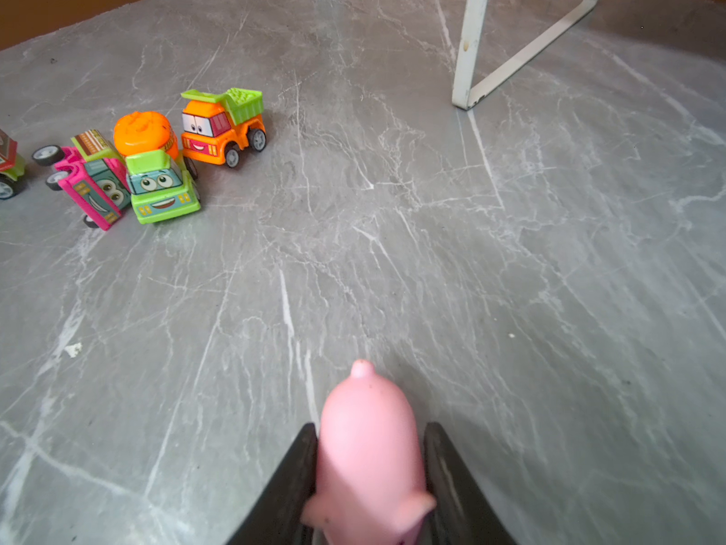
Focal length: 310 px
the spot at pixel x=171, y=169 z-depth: 6.1 inches.
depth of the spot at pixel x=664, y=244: 5.3 inches.
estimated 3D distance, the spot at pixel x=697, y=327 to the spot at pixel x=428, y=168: 5.2 inches.
